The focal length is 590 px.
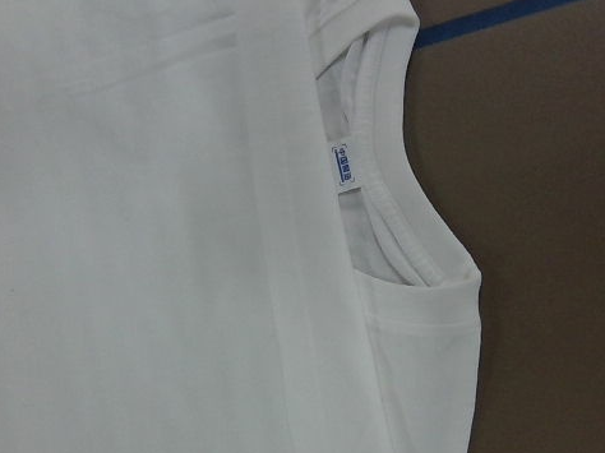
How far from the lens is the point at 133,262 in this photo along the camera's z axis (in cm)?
38.5

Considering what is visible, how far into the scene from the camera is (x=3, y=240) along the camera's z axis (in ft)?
1.393

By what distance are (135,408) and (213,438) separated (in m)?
0.057

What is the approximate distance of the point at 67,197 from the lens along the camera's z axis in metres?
0.408

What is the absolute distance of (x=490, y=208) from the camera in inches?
12.08

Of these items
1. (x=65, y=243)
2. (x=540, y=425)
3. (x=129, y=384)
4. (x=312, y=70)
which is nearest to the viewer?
(x=540, y=425)

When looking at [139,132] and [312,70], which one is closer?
[312,70]

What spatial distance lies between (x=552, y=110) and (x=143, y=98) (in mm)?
249

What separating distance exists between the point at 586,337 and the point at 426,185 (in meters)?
0.113

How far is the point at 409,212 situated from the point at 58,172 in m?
0.243

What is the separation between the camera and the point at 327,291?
33.2 cm

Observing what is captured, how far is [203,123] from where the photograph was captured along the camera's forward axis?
37.2 centimetres

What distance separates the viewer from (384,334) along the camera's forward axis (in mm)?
321

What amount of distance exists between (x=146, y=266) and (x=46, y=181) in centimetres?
9.9

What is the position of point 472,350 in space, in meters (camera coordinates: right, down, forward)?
(0.089, 0.065, 0.301)

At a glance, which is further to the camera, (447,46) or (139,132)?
(139,132)

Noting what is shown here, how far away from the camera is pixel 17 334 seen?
1.358ft

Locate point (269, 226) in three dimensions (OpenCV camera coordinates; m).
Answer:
(-0.019, 0.000, 0.350)

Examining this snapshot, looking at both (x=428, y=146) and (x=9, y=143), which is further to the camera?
(x=9, y=143)

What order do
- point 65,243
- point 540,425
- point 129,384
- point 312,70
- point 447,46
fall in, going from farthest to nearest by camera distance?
point 65,243 > point 129,384 > point 312,70 > point 447,46 > point 540,425

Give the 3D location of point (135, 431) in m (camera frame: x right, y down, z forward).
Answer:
(-0.104, 0.129, 0.375)

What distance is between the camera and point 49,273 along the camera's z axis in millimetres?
409

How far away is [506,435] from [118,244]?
0.261 m
